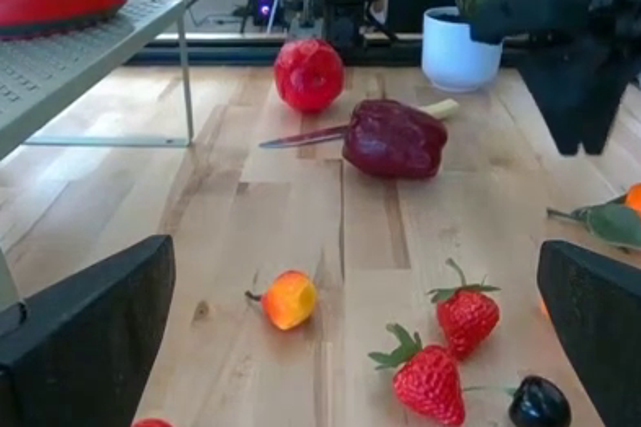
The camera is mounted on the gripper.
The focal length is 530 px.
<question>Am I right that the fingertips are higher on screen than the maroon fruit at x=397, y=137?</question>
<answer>no</answer>
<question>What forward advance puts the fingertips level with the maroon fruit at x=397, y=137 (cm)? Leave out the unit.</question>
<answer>33.2</answer>
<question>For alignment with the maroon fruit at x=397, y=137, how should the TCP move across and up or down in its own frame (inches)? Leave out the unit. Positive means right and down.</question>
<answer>[2.4, 2.9]</answer>
